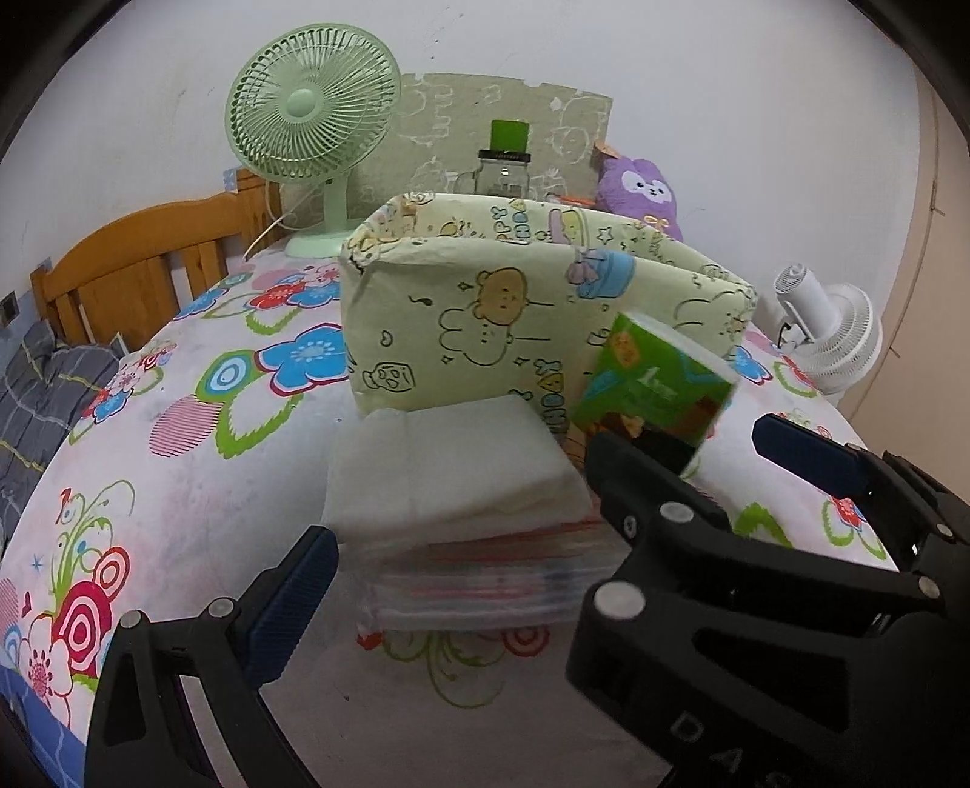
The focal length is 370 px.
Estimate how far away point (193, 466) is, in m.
0.156
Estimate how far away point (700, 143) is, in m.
0.465
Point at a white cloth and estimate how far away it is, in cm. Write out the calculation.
Pixel: (479, 469)
Edge pixels: (327, 488), (565, 455)
Size in the image = sqrt((565 - 327)**2 + (488 - 455)**2) = 240 px
Actual size ~ 8.5 cm
Depth = focal length * actual size / size in the image = 370 * 8.5 / 240 = 13.1 cm
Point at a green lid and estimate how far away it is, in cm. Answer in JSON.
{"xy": [510, 135], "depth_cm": 38.3}
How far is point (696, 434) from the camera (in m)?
0.122
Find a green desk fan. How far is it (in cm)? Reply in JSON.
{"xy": [331, 121], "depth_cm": 28.0}
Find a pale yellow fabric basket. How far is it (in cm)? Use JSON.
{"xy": [466, 296], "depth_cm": 13.5}
